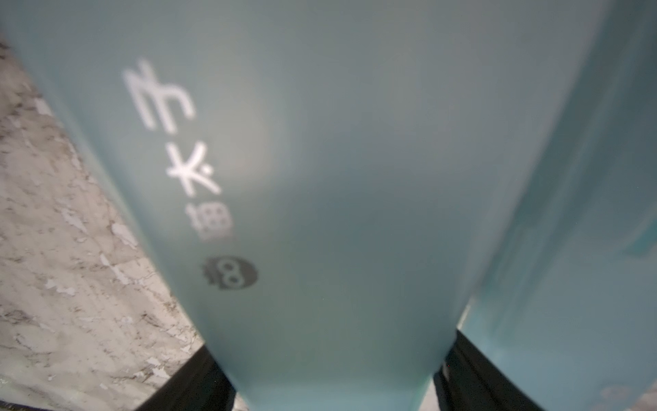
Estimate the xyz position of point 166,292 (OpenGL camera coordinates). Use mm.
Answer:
(-90, -45, -125)

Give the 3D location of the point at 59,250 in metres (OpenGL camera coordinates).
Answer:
(-0.142, -0.022, -0.120)

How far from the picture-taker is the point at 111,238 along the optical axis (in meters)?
0.113

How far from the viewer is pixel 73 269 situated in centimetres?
12.5

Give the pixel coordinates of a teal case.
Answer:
(320,178)

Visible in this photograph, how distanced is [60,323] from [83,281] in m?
0.048

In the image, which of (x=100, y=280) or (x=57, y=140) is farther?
(x=100, y=280)

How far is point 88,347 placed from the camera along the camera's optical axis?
154 millimetres

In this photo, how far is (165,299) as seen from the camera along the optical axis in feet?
0.419

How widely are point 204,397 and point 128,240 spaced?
83 millimetres

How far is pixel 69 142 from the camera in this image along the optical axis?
0.309 ft

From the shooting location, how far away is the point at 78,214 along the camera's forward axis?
109mm

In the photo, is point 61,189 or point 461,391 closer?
point 461,391

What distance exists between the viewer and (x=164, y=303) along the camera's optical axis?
12.9cm

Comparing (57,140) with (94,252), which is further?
(94,252)

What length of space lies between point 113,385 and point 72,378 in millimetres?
32

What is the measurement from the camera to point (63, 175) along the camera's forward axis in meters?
0.101

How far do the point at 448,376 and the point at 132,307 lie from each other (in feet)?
0.541
